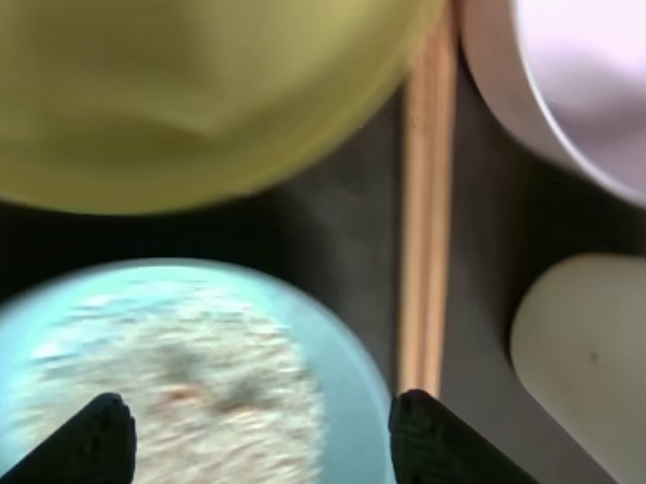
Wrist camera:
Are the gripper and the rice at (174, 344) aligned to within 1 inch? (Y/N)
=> N.
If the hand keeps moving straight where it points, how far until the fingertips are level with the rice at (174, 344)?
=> Around 6.7 centimetres.
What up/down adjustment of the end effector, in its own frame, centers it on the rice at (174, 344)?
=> 3.7 centimetres down.
